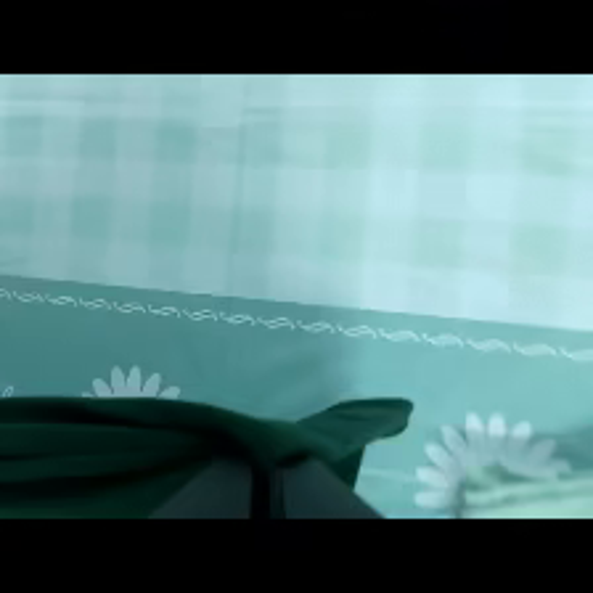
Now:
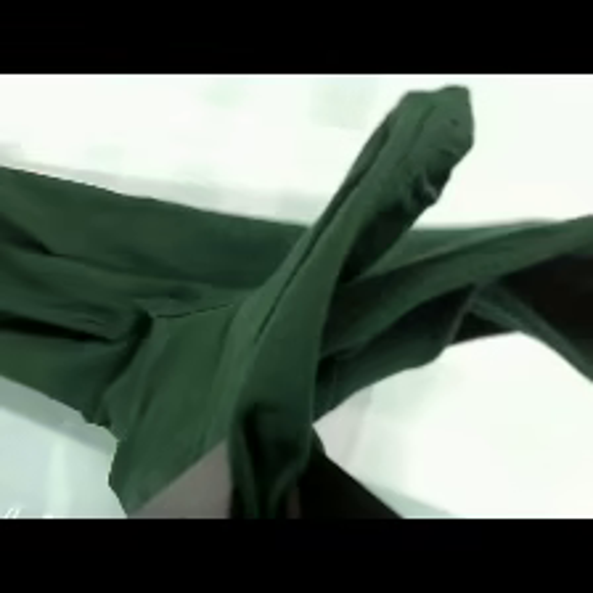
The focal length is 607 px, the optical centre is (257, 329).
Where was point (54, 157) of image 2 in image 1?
out of view
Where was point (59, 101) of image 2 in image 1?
out of view
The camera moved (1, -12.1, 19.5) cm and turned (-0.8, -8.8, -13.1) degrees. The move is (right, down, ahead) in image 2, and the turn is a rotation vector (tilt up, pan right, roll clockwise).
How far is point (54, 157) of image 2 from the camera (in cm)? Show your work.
Same point in image 1: out of view, so can't triangulate
Depth ≈ 43.8 cm
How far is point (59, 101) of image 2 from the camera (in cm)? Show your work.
Same point in image 1: out of view, so can't triangulate
Depth ≈ 43.8 cm
